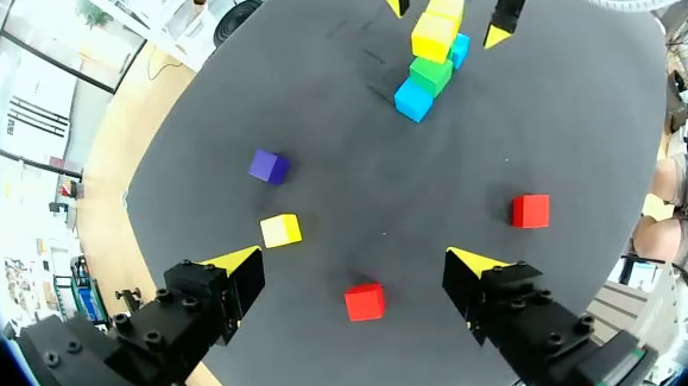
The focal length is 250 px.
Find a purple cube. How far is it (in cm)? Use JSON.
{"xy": [267, 168], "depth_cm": 26.3}
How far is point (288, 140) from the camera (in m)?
0.296
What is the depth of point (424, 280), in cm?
22.4
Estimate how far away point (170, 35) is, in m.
1.081
